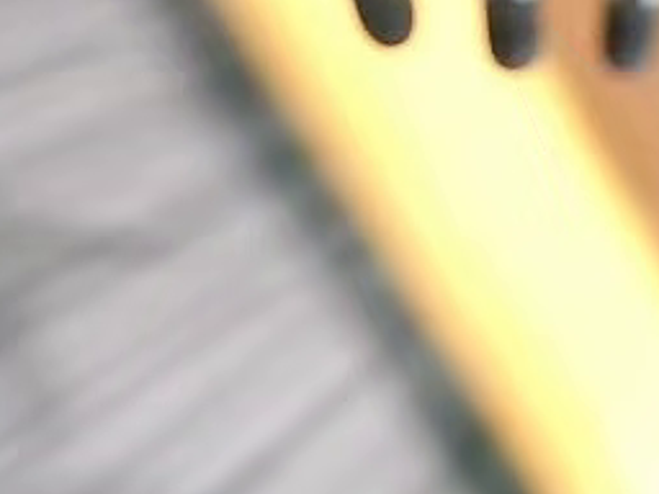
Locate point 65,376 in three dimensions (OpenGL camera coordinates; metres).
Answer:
(-0.151, -0.077, -0.525)

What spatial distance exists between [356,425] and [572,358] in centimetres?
17.3

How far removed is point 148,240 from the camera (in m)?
0.567

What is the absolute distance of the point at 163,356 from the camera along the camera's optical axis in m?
0.552

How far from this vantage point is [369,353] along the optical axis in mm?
619

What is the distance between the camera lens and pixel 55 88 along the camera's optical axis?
0.566 meters

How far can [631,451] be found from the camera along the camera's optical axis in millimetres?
518

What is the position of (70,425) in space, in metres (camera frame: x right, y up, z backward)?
(-0.146, -0.105, -0.519)

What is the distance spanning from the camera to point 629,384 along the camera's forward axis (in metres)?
0.535

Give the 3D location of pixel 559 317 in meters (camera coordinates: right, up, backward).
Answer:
(0.159, -0.050, -0.524)

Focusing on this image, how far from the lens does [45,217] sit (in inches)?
21.39

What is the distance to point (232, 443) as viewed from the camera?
1.825 ft

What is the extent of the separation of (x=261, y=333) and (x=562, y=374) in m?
0.216

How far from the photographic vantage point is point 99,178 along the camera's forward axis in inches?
22.19

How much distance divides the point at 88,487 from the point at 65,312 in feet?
0.347
